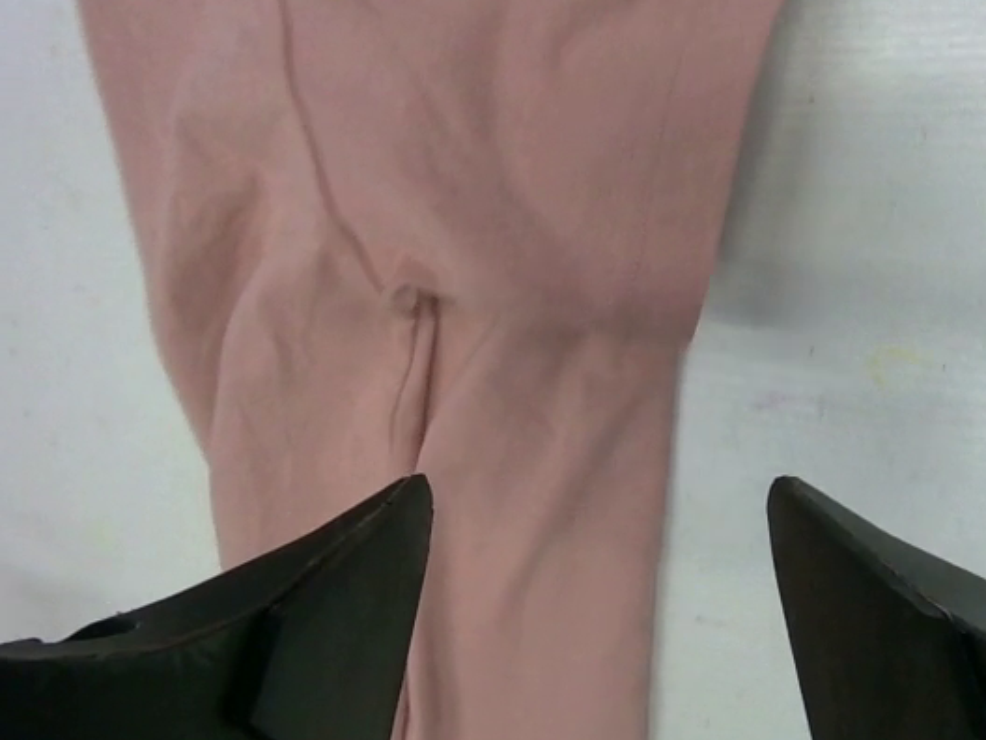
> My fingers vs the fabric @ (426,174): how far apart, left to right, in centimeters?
5.3 centimeters left
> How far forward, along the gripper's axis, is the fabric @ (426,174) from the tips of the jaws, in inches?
4.5 inches
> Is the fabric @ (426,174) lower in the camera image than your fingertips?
no
